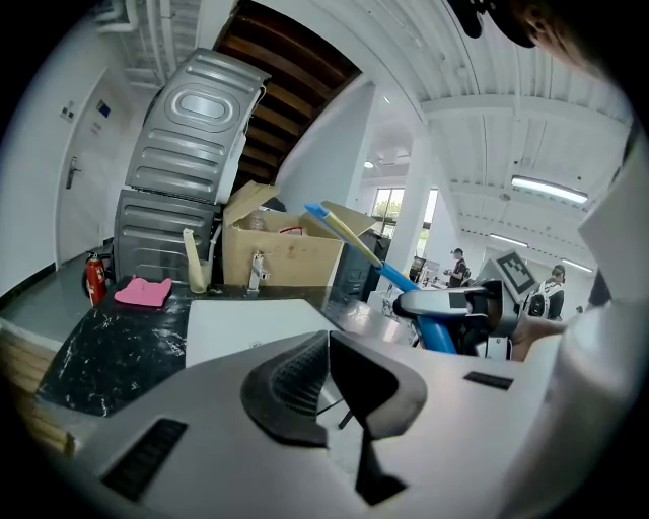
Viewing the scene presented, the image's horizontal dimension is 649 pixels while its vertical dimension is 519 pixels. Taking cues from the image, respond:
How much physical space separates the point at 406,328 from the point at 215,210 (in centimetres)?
101.7

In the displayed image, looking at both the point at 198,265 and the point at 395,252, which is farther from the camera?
the point at 395,252

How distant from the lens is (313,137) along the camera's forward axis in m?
1.566

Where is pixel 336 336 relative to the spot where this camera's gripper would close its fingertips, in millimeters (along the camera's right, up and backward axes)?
(0, 0, 14)

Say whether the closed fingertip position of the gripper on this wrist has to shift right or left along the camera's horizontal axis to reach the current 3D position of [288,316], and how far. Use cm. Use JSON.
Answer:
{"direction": "left", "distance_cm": 13.1}

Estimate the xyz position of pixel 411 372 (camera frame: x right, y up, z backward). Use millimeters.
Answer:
(38, -50, -52)

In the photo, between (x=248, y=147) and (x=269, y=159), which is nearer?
(x=248, y=147)

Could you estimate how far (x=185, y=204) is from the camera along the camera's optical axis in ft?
1.781

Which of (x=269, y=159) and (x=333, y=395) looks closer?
(x=333, y=395)

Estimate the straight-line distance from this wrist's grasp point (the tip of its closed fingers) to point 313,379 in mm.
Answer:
40

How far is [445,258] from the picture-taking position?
189.55 inches

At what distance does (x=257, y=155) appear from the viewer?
5.603 feet

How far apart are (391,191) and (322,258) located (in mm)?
5634

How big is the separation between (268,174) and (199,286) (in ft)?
7.164

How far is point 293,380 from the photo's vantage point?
68 mm

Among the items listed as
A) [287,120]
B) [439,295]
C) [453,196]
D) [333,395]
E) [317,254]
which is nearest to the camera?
[439,295]

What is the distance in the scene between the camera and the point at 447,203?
276.9 cm

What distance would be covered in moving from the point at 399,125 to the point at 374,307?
2370 millimetres

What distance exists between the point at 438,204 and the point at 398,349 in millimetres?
7027

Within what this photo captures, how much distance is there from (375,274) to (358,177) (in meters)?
1.106

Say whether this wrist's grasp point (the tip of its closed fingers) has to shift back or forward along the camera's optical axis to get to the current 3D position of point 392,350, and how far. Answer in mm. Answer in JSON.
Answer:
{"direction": "back", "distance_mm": 38}

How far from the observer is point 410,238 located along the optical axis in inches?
57.84

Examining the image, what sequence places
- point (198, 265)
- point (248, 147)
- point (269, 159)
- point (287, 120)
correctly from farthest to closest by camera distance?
point (269, 159)
point (248, 147)
point (287, 120)
point (198, 265)

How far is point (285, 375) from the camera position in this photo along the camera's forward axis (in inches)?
2.47

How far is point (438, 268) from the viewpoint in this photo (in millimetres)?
4888

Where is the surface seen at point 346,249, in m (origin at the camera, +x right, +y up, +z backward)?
(0.193, 0.063, -1.332)

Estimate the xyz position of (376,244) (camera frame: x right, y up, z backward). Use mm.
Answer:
(634, 149, -1795)
